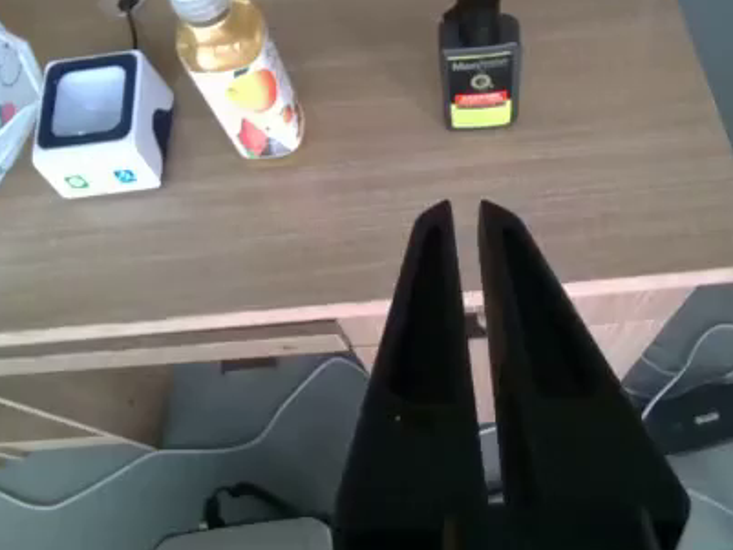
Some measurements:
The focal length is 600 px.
- Let me know the depth of the surface at (163, 496).
A. 113.3 cm
B. 80.4 cm
- A
- Where along the depth axis is the surface at (143, 521), counting from the camera?
A. 53.0 cm
B. 112.1 cm
- B
- what's the real distance the surface at (719, 505) to the surface at (37, 402)
A. 31.2 cm
B. 59.0 cm
C. 111.8 cm
D. 16.5 cm
- C
- Is it the case that the surface at (470, 95) lies farther from the camera than the surface at (719, 505)?
A. No
B. Yes
- A
- Could you figure out which of the surface at (37, 402) and the surface at (366, 154) is farther away?
A. the surface at (37, 402)
B. the surface at (366, 154)
- A
